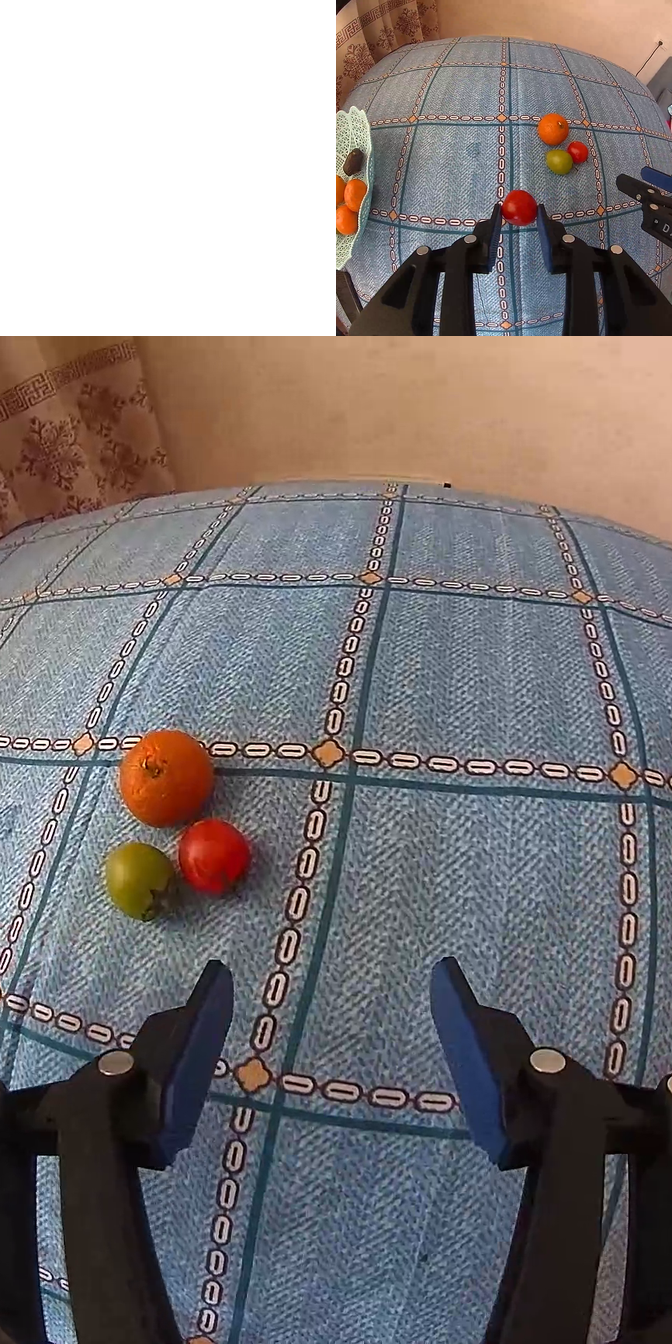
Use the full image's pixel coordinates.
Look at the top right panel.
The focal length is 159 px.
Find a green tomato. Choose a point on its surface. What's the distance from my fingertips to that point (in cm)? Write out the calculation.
Where the fingertips would meet: pixel (517, 210), depth ~ 13.1 cm
Green tomato: pixel (559, 161), depth ~ 17.1 cm
Forward = object depth - fingertip depth = 17.1 - 13.1 = 4.0 cm
Right of the fingertips ~ 4.6 cm
Down from the fingertips ~ -4.3 cm
Total distance = sqrt(forward**2 + right**2 + down**2) = sqrt(4.0**2 + 4.6**2 + (-4.3)**2) = 7.5 cm
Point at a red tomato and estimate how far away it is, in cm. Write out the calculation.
Location: (519, 210)
Opposite edges: (501, 206), (537, 209)
Size in pixels = sqrt((537 - 501)**2 + (209 - 206)**2) = 36 px
Actual size ~ 2.6 cm
Distance = focal length * actual size / size in pixels = 159 * 2.6 / 36 = 11.5 cm
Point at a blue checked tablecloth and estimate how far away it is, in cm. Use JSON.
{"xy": [468, 160], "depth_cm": 17.7}
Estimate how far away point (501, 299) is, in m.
0.13
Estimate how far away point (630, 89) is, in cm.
29.3
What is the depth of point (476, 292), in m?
0.13
